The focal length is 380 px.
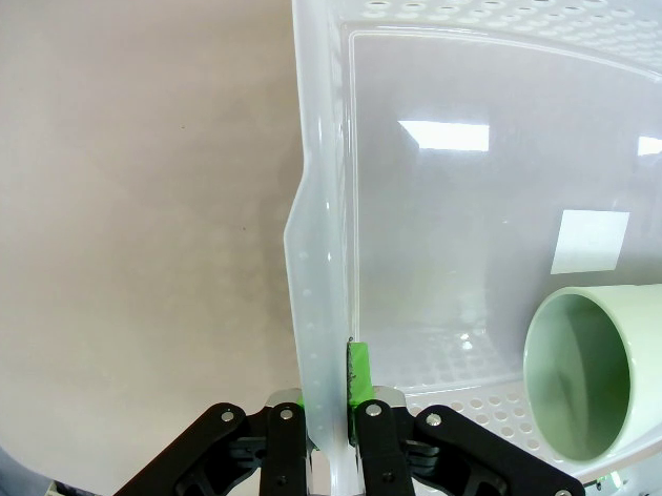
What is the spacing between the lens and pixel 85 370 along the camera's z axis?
215mm

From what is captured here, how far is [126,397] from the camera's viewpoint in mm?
224

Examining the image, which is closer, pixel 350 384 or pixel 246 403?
pixel 350 384

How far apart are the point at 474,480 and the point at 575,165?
15.4 centimetres

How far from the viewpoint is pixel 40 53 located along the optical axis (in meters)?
0.130

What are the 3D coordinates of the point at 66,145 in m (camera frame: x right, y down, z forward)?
(-0.130, -0.051, 0.151)

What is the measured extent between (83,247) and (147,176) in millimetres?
61

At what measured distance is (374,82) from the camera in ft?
0.481

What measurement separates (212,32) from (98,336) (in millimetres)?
185

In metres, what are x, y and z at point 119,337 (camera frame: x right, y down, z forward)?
(-0.128, 0.054, 0.201)

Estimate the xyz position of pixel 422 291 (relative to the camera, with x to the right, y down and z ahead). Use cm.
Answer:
(4.6, 2.2, 18.7)

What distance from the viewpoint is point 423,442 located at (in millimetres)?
94

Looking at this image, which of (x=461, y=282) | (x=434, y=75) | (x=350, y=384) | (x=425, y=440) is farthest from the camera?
(x=461, y=282)

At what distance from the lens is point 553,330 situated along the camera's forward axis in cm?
19.4

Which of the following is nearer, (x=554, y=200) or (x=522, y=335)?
(x=554, y=200)

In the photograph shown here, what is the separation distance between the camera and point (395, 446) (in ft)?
0.293

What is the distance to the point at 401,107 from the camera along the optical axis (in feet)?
0.496

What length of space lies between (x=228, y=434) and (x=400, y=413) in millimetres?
50

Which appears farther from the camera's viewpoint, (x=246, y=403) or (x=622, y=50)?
(x=246, y=403)

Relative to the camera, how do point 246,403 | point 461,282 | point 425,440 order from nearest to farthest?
point 425,440 < point 461,282 < point 246,403

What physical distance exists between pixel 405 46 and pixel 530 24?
0.056m

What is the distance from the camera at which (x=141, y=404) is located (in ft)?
0.740

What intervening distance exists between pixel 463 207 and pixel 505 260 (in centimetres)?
3.9
